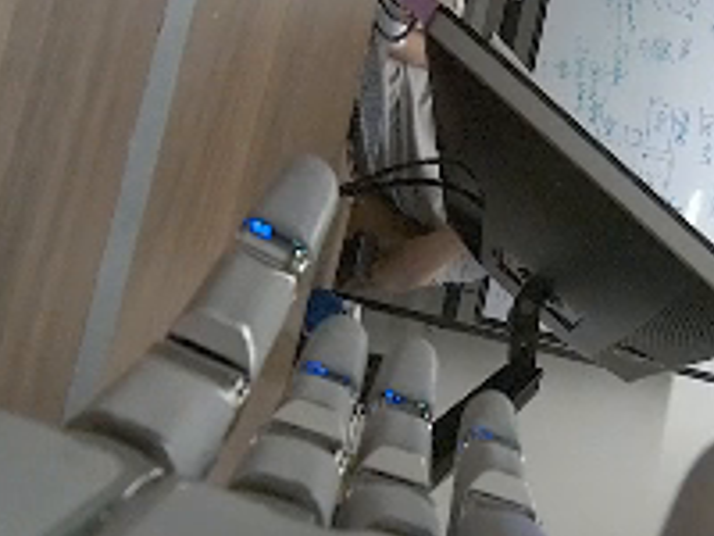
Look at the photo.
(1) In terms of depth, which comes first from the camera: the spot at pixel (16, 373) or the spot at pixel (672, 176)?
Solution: The spot at pixel (16, 373)
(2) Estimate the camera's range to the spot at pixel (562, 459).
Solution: 211 centimeters
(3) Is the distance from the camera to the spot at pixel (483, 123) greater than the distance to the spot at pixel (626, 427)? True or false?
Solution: False
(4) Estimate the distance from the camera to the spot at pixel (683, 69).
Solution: 206 centimeters
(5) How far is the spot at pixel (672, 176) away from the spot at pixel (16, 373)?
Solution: 204 centimeters
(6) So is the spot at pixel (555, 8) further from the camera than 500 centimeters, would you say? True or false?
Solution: False
